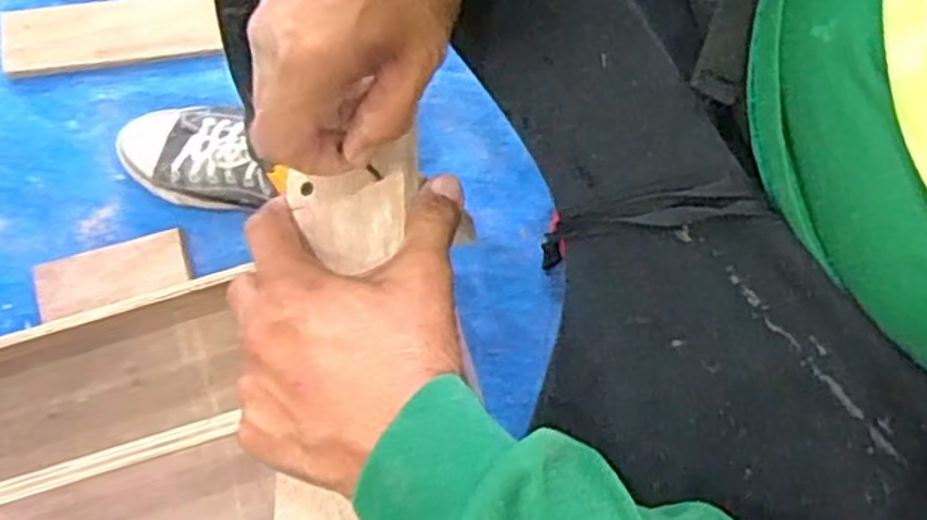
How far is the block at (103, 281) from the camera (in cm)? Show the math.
Edge pixels: (36, 295), (186, 255)
Real size ~ 15.4 cm
Size in pixels = sqrt((186 - 36)**2 + (295 - 255)**2) = 155 px
Focal length ~ 830 px
Depth = focal length * real size / size in pixels = 830 * 15.4 / 155 = 82.5 cm
